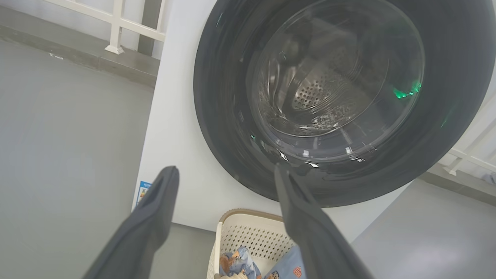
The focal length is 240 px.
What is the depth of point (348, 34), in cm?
41.1
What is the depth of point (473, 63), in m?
0.37
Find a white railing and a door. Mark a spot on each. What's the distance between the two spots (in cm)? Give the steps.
White railing: at (115, 14), depth ≈ 117.6 cm
Door: at (224, 103), depth ≈ 42.2 cm
Gap in the image plane ≈ 81.5 cm
Depth gap = 117.6 − 42.2 = 75.4 cm
Distance = √(gap in the image plane² + depth gap²) = √(81.5² + 75.4²) = 111.0 cm
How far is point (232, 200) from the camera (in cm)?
58.0
